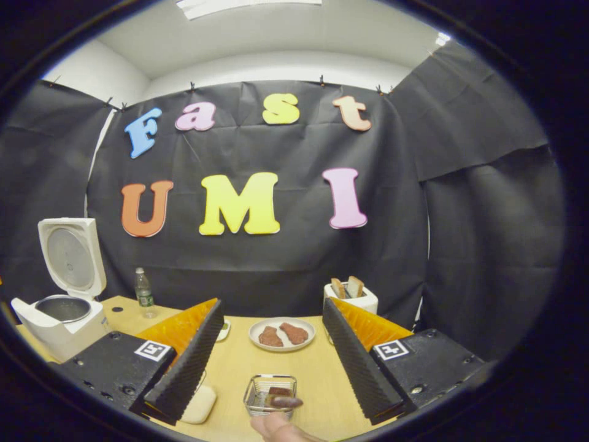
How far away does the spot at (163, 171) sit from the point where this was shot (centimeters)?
Its depth is about 76.8 centimeters.
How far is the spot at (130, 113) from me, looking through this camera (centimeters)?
Approximately 71.8 centimeters.
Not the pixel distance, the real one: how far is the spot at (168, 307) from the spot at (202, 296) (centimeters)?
20.4 centimeters or so.
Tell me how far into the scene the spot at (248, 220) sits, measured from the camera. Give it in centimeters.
Looks like 79.8 centimeters.
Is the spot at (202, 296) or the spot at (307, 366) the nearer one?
The spot at (307, 366), I think.
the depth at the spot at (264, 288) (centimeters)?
That's 75.7 centimeters.
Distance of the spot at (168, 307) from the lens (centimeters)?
68.6 centimeters.
